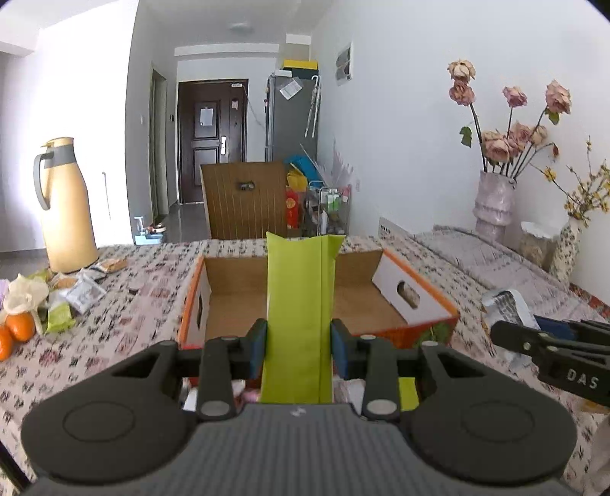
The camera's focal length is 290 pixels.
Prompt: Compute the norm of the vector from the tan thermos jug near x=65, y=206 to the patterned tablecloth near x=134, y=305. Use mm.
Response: about 309 mm

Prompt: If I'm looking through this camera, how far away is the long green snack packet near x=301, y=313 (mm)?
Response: about 140 mm

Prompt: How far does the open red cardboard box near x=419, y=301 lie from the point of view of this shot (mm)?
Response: about 391 mm

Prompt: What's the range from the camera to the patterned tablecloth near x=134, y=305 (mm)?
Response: about 418 mm

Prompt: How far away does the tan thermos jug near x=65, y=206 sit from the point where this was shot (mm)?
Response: about 464 mm

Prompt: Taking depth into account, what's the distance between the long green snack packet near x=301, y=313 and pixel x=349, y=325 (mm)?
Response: about 292 mm

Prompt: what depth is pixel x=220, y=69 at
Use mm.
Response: about 3817 mm

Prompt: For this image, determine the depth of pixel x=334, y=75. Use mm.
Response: about 2287 mm

